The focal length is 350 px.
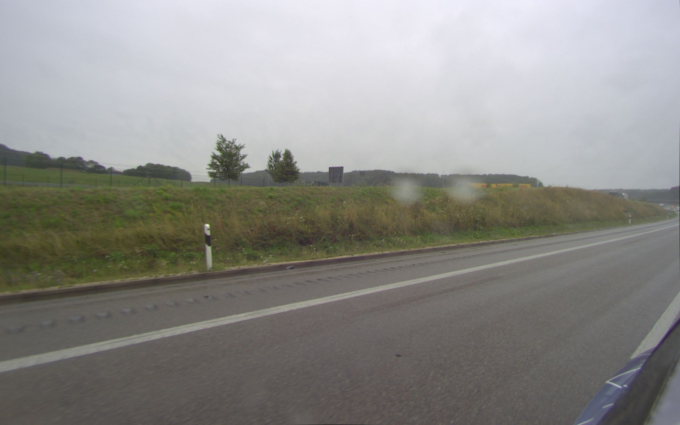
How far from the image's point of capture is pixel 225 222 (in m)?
12.1

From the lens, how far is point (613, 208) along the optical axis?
53053 millimetres

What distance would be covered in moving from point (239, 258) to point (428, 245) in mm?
7339

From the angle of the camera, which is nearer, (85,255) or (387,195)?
(85,255)

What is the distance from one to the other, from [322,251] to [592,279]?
25.8 ft

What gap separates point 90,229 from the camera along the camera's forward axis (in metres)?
9.37

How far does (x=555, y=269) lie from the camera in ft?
29.3

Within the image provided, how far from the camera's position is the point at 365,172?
5209cm

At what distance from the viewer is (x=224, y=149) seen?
35.3 meters

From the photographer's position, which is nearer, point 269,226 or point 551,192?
point 269,226

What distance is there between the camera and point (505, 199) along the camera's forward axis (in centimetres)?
2844

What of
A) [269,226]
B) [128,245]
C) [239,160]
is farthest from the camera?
[239,160]

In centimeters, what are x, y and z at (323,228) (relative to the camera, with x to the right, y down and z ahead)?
(-50, 78, 1415)

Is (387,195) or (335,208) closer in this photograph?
(335,208)

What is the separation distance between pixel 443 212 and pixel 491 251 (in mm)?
6730

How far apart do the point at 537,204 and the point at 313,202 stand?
2628 cm

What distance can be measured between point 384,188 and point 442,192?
13.3 ft

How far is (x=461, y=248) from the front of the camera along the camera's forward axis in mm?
13516

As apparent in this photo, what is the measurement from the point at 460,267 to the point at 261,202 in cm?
823

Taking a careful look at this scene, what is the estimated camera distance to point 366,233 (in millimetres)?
15574

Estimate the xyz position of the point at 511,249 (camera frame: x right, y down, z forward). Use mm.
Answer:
(6638, 1502, 13234)

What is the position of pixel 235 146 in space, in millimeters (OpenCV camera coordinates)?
(-9826, -5832, 34565)

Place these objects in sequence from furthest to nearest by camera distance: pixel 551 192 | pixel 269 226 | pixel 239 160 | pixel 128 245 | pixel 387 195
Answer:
pixel 551 192
pixel 239 160
pixel 387 195
pixel 269 226
pixel 128 245
